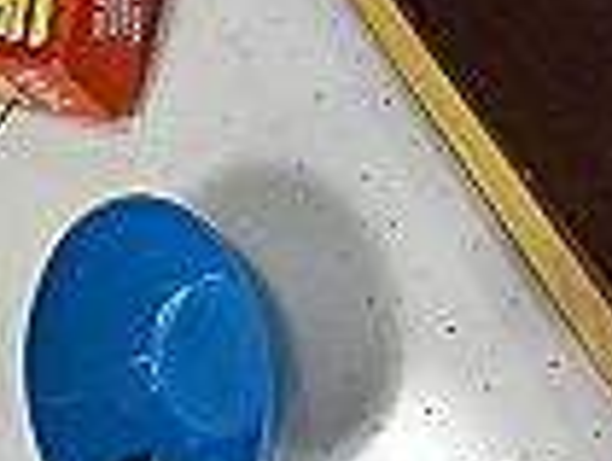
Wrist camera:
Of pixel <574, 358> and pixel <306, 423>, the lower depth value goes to pixel <574, 358>.
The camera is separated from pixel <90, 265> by 259 mm.
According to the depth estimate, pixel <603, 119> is 872 mm from the camera.
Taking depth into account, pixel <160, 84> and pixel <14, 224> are 180 mm apart.
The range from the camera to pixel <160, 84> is 311 mm.
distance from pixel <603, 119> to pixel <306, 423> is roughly 817 mm
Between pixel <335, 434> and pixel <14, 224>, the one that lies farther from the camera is pixel <14, 224>.
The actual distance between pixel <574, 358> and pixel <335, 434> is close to 101 mm.
